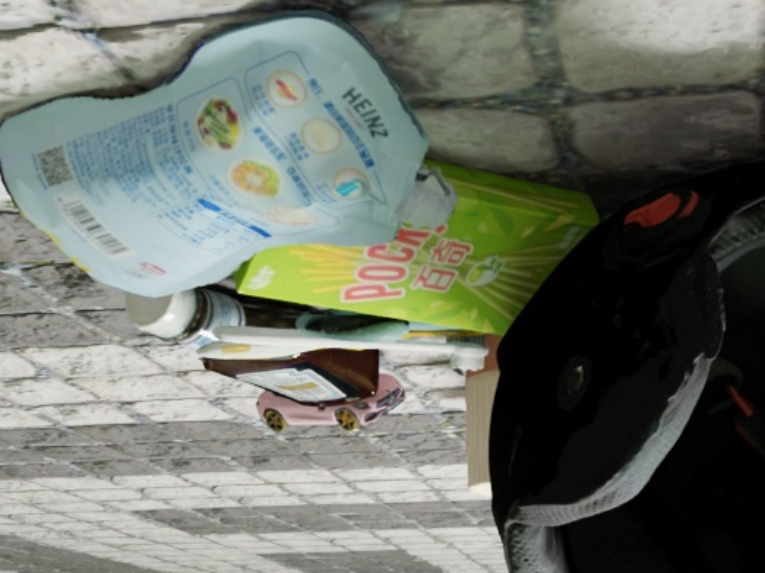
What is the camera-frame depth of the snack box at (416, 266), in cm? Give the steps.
Edge pixels: (235, 286), (598, 218)
Real span parallel to the image plane ~ 17.4 cm
Span in pixels = sqrt((598 - 235)**2 + (286 - 218)**2) = 369 px
Focal length ~ 1340 px
Depth = focal length * real span / span in pixels = 1340 * 17.4 / 369 = 63.2 cm
